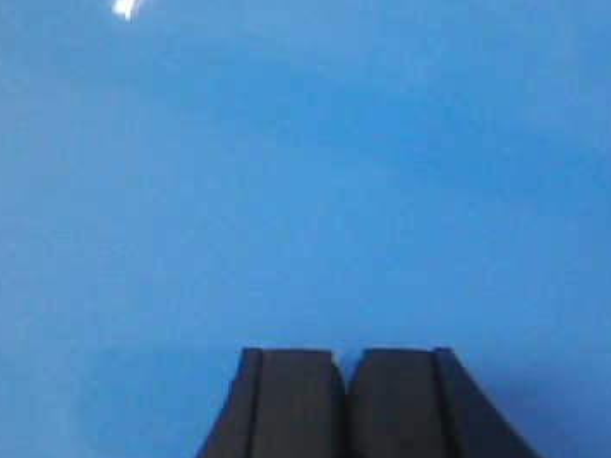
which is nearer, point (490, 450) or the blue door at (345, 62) Point (490, 450)
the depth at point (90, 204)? 13.9 cm
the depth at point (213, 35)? 13.9 cm
